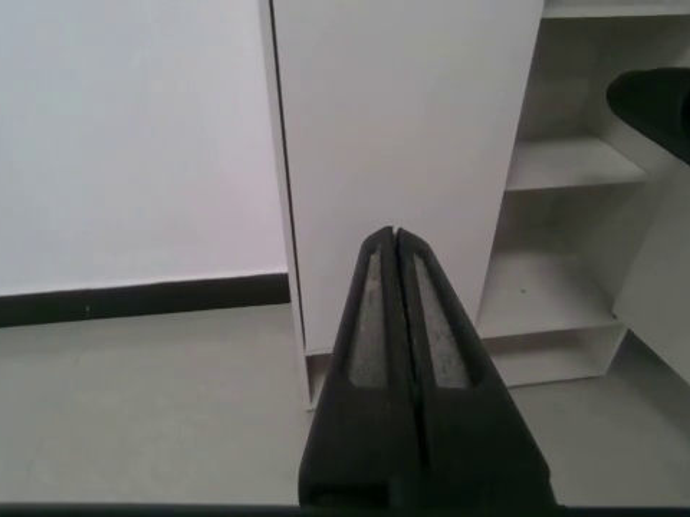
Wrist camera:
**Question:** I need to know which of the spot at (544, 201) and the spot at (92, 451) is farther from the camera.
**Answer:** The spot at (544, 201).

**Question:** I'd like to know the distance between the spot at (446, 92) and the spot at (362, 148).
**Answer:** Approximately 9.4 cm.

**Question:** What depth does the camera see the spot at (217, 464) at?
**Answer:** Approximately 64.0 cm.

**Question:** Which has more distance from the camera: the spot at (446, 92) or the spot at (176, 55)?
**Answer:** The spot at (176, 55).

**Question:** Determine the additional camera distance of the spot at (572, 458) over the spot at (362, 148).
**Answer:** Approximately 19.6 cm.

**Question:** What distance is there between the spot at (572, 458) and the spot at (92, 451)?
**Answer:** Approximately 68.3 cm.

